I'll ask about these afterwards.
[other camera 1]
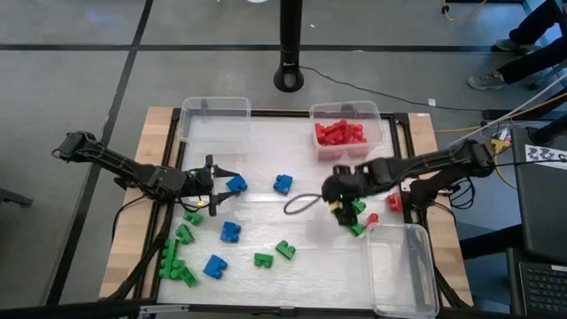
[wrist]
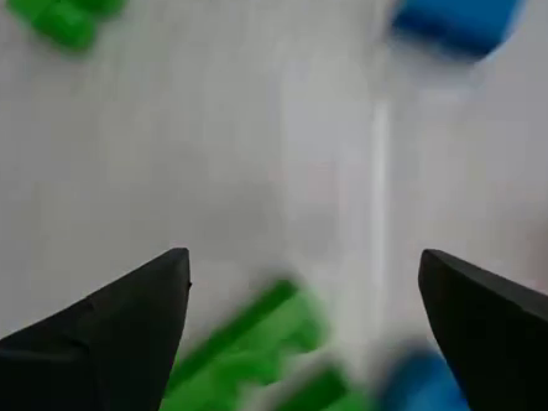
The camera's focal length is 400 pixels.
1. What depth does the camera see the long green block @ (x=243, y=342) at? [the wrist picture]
Depth: 23.2 centimeters.
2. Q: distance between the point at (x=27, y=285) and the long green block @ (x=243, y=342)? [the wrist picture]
I'd say 15.1 centimeters.
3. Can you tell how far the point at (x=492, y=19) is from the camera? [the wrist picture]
Looks like 23.4 centimeters.
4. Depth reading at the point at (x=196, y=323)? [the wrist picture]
About 26.5 centimeters.
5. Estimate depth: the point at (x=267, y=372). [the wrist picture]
23.7 centimeters, roughly.
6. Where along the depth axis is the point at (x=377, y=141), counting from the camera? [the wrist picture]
26.7 centimeters or so.
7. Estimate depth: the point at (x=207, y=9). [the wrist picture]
The depth is 26.2 centimeters.
